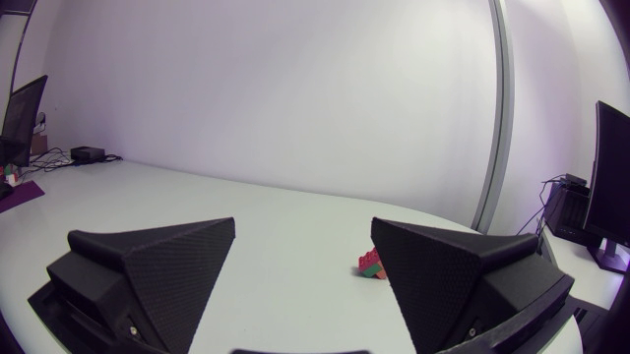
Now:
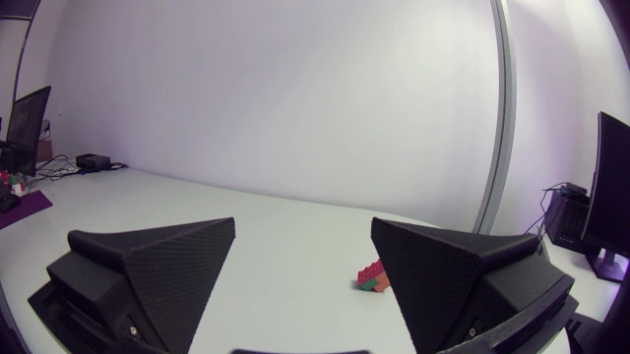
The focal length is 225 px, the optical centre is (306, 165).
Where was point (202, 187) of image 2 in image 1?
[197, 178]
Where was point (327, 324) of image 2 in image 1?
[326, 314]
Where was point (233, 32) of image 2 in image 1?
[231, 23]
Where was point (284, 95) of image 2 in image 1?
[281, 84]
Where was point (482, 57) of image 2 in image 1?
[480, 49]
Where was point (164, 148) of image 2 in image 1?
[159, 140]
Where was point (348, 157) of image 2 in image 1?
[346, 147]
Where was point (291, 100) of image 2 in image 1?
[288, 89]
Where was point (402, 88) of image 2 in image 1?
[399, 78]
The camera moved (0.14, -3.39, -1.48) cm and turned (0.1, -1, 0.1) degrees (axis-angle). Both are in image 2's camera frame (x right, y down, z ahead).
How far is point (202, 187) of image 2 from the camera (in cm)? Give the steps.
In image 1: (197, 178)
Lens distortion: too large to triangulate
Depth ≈ 81.0 cm
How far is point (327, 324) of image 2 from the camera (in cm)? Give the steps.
In image 1: (326, 314)
Lens distortion: too large to triangulate
Depth ≈ 27.8 cm
